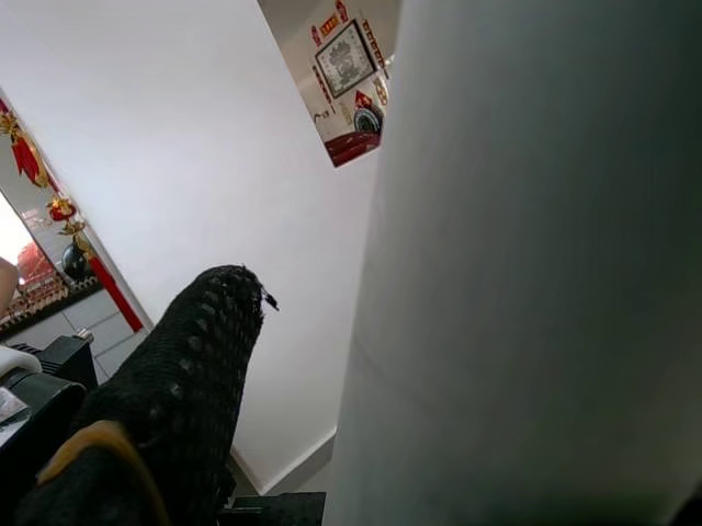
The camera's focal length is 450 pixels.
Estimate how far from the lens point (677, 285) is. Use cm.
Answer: About 5.4 cm.
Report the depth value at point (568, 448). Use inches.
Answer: Close to 2.4 in.
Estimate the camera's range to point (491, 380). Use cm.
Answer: Its depth is about 6.0 cm.
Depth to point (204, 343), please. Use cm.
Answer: Approximately 7.1 cm.
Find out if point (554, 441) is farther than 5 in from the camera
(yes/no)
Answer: no
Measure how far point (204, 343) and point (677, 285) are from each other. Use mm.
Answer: Around 66 mm.
